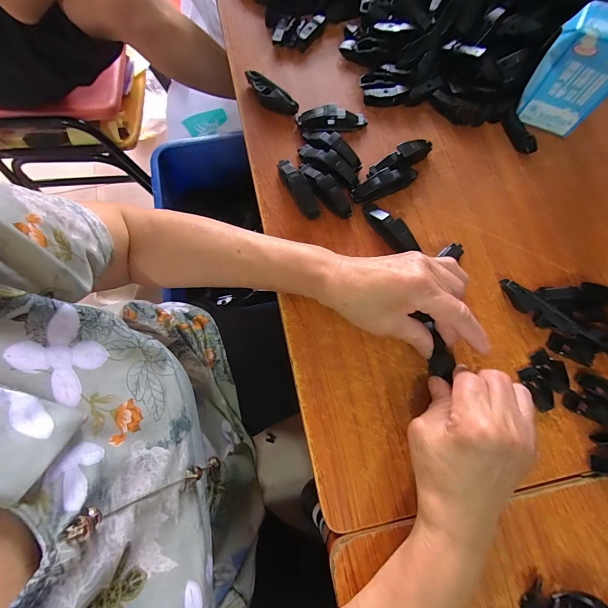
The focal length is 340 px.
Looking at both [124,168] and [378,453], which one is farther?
[124,168]

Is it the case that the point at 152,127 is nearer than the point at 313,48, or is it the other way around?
the point at 313,48

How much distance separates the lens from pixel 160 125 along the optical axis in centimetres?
111.5

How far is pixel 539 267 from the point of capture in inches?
14.09

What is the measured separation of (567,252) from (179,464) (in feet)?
1.404

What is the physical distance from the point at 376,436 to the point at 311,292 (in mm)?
146

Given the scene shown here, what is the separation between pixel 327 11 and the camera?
1.423ft

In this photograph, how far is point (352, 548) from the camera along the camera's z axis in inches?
11.35

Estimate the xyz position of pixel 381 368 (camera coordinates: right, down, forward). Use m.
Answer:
(0.075, 0.062, 0.328)

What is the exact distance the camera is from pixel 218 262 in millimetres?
321

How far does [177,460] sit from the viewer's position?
244 millimetres

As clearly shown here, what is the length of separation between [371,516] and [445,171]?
366mm

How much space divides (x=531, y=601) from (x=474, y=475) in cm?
14.9

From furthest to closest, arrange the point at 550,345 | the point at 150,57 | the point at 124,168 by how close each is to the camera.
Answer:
the point at 124,168 → the point at 150,57 → the point at 550,345

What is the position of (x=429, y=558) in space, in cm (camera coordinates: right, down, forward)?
(8.5, 17.3, 23.0)

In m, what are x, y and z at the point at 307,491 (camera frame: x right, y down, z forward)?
(0.009, 0.445, 0.805)

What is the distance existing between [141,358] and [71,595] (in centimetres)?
13.4

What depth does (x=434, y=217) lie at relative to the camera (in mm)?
373

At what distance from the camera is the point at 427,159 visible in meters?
0.393

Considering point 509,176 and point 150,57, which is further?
point 150,57

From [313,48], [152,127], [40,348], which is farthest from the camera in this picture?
[152,127]

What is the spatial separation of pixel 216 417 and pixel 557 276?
400 millimetres

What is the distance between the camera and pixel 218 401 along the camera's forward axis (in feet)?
1.277
